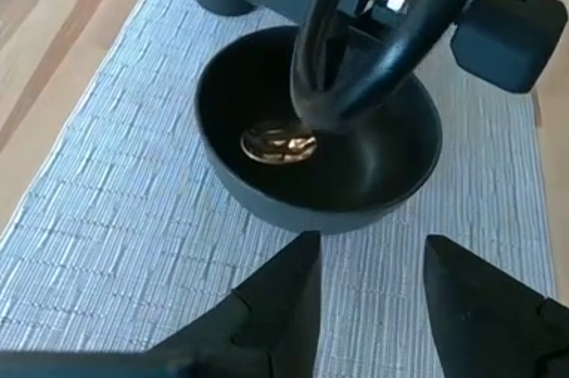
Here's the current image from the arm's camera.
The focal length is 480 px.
Q: Identify whether the black bowl at <326, 194> is left or right of the gripper in the image.
A: Left
Q: Tell me the gap between the fingertips and the spoon at <277, 142>.
A: About 0.252 m
Q: Along the approach direction, how far is the black bowl at <326, 194> past the fingertips?
A: About 0.221 m
